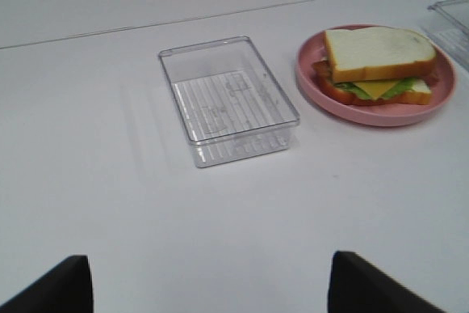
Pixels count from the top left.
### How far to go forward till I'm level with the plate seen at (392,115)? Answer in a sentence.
The forward distance from the fingertips along the tool axis to the plate seen at (392,115) is 14.9 in.

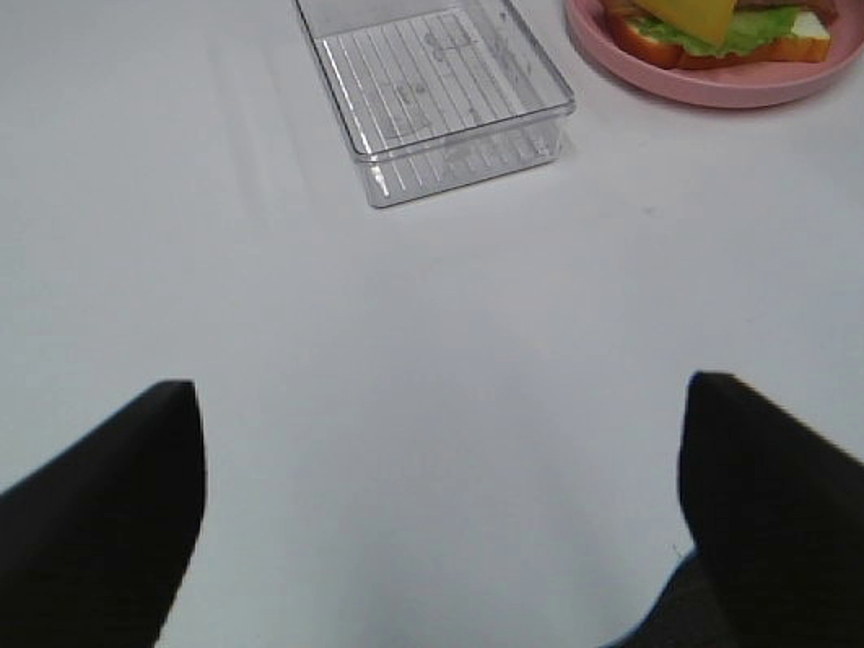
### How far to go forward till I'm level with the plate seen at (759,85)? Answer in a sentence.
The forward distance from the fingertips along the tool axis to the plate seen at (759,85) is 15.4 in.

